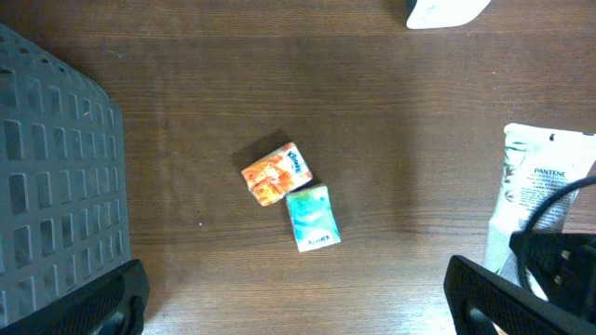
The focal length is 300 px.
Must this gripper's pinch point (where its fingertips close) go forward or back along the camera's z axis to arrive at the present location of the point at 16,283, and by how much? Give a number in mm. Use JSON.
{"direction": "forward", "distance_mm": 102}

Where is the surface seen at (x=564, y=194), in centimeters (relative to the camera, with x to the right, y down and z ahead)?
(23.4, 2.4, 26.3)

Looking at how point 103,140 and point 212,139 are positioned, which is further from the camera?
point 212,139

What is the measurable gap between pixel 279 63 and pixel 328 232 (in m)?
0.225

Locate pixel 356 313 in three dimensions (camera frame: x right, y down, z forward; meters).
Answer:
(0.078, 0.197, 0.409)

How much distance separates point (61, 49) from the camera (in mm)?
383

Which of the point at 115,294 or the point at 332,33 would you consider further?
the point at 332,33

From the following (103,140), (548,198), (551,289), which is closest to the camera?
(551,289)

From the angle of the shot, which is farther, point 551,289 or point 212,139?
point 212,139

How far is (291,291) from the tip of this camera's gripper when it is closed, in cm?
33.6

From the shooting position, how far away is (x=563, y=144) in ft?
0.845

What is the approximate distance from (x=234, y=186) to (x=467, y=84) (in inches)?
13.45

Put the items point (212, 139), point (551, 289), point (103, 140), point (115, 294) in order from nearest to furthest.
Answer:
1. point (115, 294)
2. point (551, 289)
3. point (103, 140)
4. point (212, 139)

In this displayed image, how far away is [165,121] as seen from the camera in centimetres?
39.1

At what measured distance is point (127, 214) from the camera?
389mm

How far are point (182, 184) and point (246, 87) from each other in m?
0.153

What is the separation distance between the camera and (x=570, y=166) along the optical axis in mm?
260

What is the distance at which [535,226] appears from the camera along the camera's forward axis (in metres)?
0.271

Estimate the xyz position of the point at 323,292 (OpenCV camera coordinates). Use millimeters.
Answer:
(33, 168, 406)

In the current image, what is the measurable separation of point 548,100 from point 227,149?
44.1 centimetres

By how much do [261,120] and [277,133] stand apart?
0.028 metres

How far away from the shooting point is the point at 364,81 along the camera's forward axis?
0.401m

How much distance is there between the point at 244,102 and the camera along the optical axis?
39.5cm

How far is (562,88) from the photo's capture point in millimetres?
412

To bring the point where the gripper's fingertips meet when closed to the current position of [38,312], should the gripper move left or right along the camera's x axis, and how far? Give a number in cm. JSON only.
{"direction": "left", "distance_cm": 5.4}

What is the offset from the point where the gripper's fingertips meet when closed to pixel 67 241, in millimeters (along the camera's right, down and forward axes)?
(-198, 29, 162)

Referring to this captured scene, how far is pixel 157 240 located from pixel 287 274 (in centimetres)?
17.6
